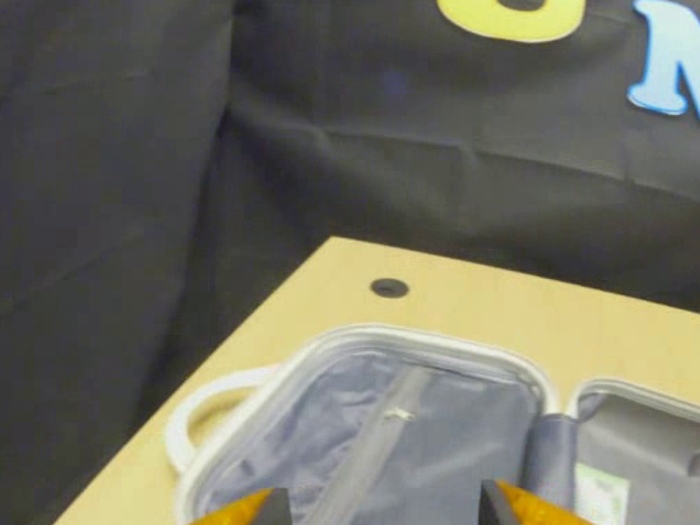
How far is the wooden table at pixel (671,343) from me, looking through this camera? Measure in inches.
22.6 inches
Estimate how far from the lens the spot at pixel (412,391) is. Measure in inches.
15.8 inches
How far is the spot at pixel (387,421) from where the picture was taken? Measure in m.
0.375 meters
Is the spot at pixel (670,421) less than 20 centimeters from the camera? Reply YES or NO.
NO
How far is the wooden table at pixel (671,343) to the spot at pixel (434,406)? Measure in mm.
496 millimeters
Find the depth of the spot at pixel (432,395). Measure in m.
0.394 meters
